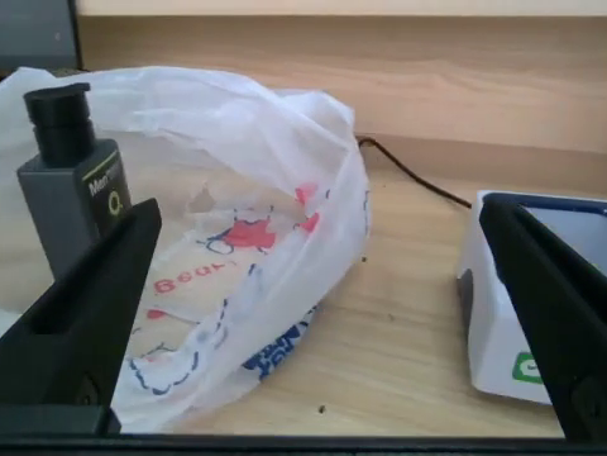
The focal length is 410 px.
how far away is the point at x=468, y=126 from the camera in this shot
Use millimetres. 558
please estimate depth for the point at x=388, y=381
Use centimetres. 23.1
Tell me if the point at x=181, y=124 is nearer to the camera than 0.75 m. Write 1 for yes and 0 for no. 1
